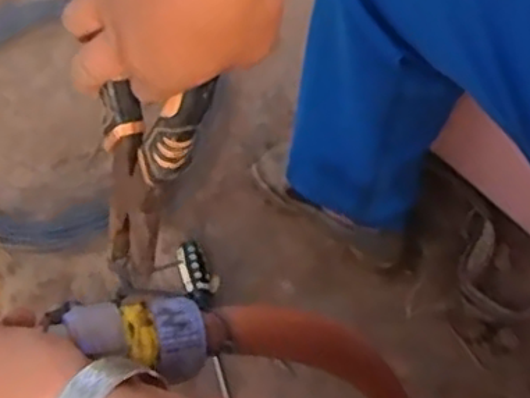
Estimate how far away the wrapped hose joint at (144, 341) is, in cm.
42.8
